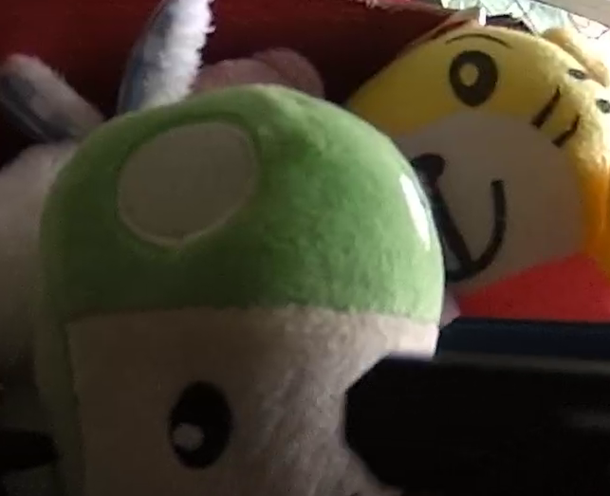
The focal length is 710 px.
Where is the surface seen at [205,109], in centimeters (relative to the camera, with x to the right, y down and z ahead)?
(-1.7, -2.4, 12.1)

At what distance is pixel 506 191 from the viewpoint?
0.641ft

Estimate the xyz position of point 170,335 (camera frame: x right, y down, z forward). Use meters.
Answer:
(-0.022, 0.014, 0.112)

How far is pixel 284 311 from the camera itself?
0.361 feet

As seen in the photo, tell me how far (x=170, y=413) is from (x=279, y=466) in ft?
0.064

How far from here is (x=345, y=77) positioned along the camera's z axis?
25.0 centimetres

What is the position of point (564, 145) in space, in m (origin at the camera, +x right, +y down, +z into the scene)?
(0.074, -0.030, 0.192)

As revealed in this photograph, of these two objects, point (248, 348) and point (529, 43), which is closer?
point (248, 348)

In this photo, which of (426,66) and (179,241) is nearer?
(179,241)

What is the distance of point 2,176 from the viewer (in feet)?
0.527

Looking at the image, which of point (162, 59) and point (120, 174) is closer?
point (120, 174)

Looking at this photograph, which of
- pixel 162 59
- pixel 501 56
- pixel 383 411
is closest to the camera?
pixel 383 411

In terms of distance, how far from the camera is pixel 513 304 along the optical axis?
19.2 cm

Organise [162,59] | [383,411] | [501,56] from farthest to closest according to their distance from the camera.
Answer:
[501,56] > [162,59] > [383,411]

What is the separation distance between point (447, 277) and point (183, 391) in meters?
0.107

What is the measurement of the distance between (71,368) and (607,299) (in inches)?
5.77

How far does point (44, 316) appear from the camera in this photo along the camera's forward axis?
120mm

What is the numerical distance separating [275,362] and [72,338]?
0.119 ft

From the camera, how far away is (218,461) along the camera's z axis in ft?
0.360

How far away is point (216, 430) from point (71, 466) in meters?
0.028

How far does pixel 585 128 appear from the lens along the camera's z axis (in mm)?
192

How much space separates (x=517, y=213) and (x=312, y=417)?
110 millimetres

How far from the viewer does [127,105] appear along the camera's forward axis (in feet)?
0.600
